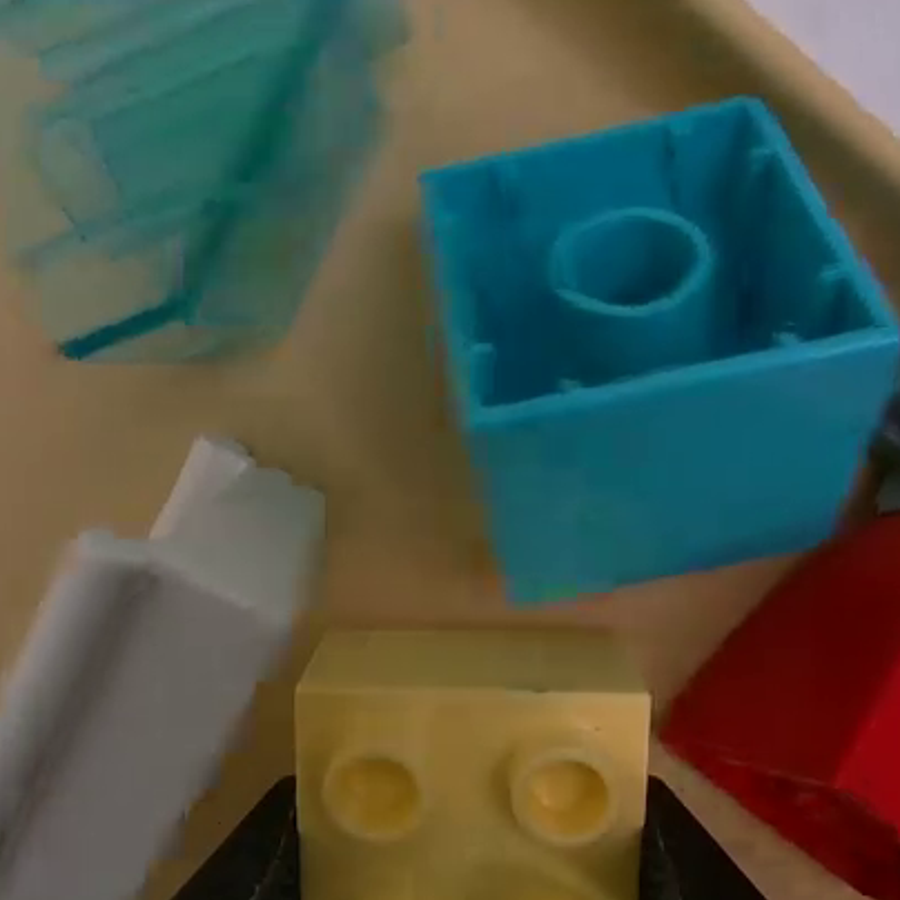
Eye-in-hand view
Exceeds 0.01 m in width: the blue block seen at (680,462)? Format: JSON
Answer: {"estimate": true}
What's the spatial distance between the pale yellow block seen at (473,805) and the blue block seen at (680,462) (meters)? Format: JSON
Answer: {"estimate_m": 0.035}
The pale yellow block seen at (473,805) is how far from the camera (meters)? Format: JSON
Answer: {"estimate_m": 0.078}
Tell me the distance from the viewpoint to the blue block seen at (680,462). I need it in meters. Format: JSON
Answer: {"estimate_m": 0.070}
